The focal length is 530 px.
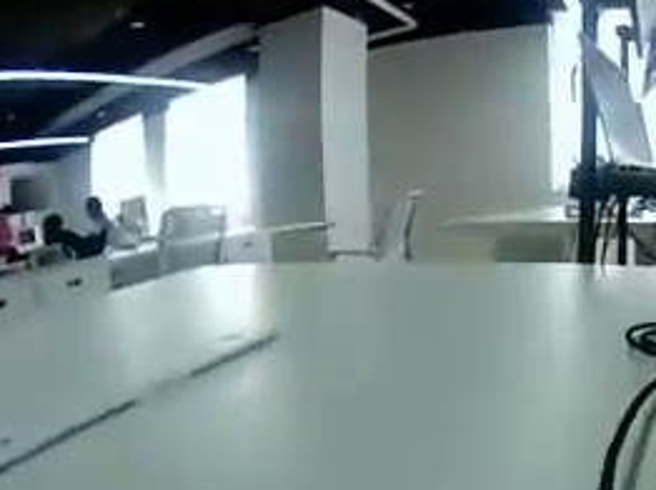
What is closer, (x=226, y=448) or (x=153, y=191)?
(x=226, y=448)

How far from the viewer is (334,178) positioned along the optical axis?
15.495 ft

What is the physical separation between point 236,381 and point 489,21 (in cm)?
541.0

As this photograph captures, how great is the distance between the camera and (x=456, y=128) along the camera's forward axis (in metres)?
5.246

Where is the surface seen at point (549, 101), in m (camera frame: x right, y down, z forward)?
(2.049, -1.476, 4.734)

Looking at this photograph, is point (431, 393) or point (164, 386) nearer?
point (431, 393)

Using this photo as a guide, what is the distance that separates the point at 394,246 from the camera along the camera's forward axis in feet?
10.790

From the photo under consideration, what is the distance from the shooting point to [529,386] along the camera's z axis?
0.285 m

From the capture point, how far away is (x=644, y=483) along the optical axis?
16.2cm

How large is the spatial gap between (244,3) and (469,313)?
484.8 cm

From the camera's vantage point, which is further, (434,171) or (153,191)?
(153,191)

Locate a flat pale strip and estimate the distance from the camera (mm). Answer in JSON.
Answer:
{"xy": [123, 403], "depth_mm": 345}

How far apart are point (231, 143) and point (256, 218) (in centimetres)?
132.6

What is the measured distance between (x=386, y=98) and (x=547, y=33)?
1815 mm

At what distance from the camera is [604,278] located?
0.606m

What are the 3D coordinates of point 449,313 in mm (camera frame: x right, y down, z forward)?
(118, 67, 501)

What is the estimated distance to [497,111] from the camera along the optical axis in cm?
502.2

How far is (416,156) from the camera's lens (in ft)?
17.955
